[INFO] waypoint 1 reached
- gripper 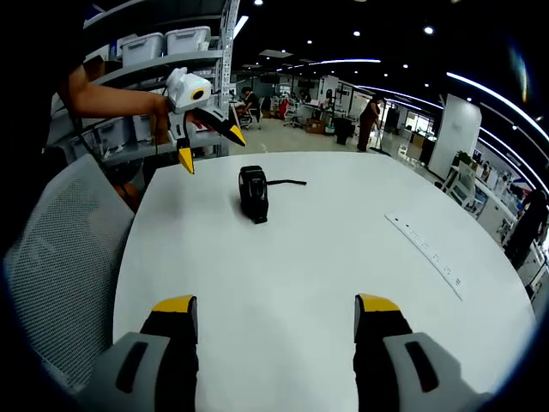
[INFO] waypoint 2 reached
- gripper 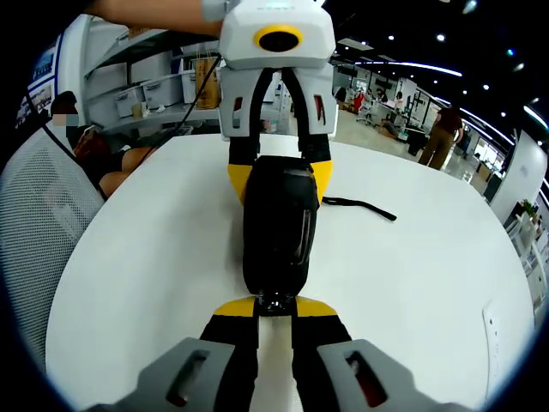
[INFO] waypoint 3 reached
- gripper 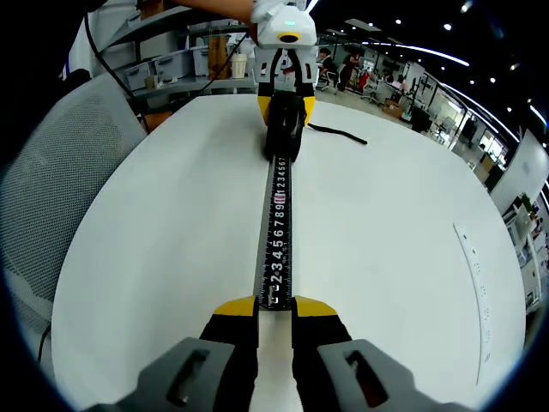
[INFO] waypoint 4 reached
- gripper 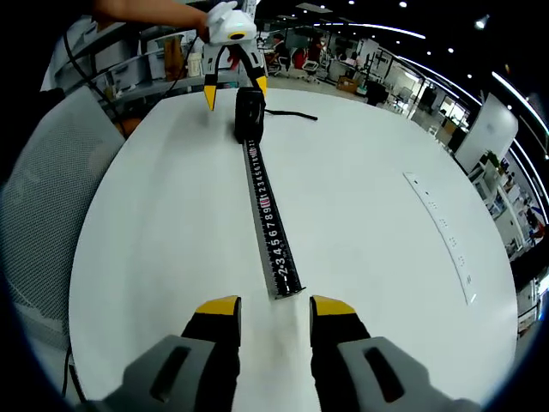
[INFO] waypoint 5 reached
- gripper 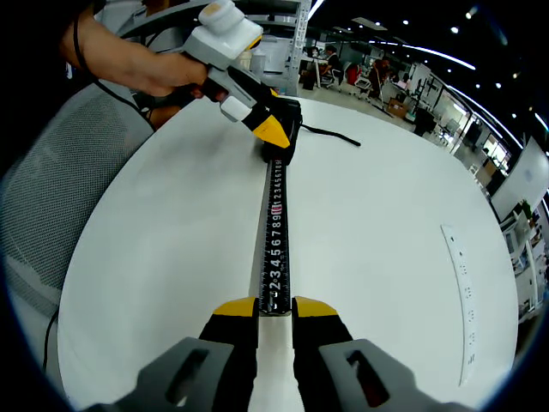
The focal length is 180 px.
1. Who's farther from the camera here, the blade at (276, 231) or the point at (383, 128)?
the point at (383, 128)
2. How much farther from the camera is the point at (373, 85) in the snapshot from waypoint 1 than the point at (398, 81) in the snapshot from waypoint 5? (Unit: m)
1.28 m
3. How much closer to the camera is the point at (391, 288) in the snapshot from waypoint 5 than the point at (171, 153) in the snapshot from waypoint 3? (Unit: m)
0.08 m
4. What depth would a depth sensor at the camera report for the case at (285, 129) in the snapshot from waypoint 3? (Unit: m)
0.20 m
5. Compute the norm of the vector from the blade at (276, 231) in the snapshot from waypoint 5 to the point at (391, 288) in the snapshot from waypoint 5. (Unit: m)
0.14 m
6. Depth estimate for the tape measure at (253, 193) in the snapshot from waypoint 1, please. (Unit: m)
0.32 m
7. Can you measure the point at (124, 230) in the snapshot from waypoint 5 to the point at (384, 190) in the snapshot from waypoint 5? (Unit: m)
0.37 m
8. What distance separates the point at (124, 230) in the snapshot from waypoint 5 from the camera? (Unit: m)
0.16 m
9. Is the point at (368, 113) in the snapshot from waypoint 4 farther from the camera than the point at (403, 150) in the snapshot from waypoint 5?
yes
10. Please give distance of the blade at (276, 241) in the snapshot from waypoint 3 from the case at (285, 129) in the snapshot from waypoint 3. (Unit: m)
0.13 m
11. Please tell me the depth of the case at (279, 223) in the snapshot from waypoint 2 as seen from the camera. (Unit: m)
0.10 m
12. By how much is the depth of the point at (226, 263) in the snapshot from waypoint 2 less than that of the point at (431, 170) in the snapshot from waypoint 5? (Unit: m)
0.19 m
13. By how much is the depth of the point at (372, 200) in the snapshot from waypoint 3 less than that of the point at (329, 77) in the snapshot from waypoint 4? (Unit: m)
3.58 m
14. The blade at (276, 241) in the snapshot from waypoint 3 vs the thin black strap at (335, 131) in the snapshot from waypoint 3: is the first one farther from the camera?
no
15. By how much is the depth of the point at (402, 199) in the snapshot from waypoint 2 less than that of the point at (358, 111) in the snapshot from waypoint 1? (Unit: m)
4.51 m
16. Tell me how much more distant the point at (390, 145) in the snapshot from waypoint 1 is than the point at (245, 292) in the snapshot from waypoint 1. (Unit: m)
3.99 m
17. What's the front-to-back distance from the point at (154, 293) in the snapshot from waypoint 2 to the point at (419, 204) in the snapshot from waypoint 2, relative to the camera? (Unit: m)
0.14 m
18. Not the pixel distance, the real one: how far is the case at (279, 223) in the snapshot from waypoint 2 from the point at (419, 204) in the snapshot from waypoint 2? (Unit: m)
0.30 m
